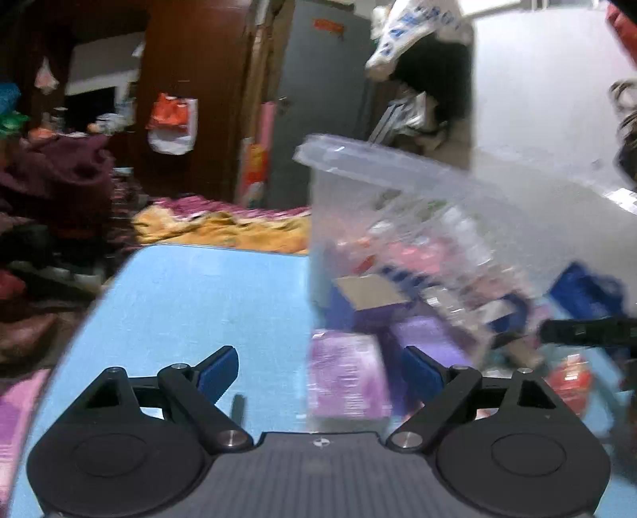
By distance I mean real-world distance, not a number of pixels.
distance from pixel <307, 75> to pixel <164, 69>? around 116.2 centimetres
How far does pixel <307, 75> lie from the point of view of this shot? around 202.4 centimetres
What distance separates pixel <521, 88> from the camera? around 71.3 centimetres
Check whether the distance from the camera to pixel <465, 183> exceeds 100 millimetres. yes
